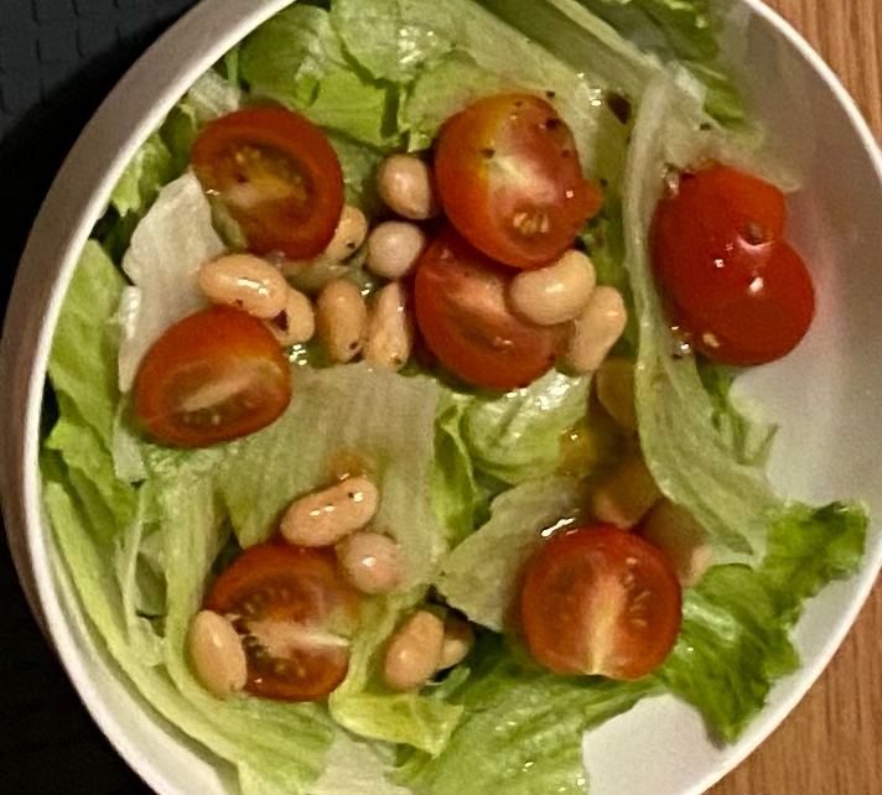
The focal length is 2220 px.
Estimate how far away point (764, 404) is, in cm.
38.8
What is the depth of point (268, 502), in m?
0.366
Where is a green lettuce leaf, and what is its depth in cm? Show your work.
Position in the image: (676, 379)
Endpoints: (647, 97), (721, 561)
Size in pixels = sqrt((721 - 647)^2 + (561 - 97)^2) = 470 px
True size ≈ 7.9 cm
Distance = focal length * true size / size in pixels = 2220 * 7.9 / 470 = 37.3 cm
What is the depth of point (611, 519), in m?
0.380
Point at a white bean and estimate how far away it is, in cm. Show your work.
Position in the image: (331, 513)
Endpoints: (283, 535), (378, 492)
Size in pixels = sqrt((378 - 283)^2 + (535 - 492)^2) = 104 px
True size ≈ 1.7 cm
Distance = focal length * true size / size in pixels = 2220 * 1.7 / 104 = 36.3 cm
